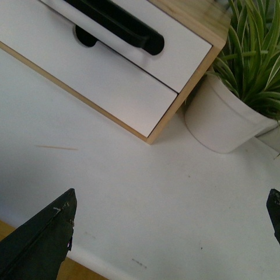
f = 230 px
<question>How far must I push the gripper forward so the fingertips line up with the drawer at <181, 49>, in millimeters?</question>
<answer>247 millimeters along the approach axis.</answer>
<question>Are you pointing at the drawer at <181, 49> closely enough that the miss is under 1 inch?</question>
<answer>No</answer>
